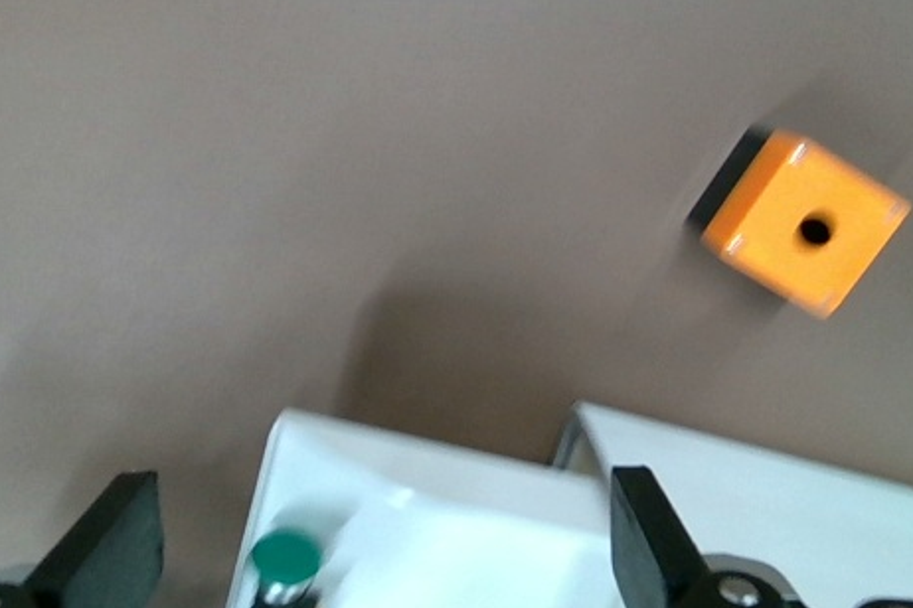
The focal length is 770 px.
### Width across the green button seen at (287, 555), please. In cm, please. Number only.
3.3

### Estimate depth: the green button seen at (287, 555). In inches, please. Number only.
15.9

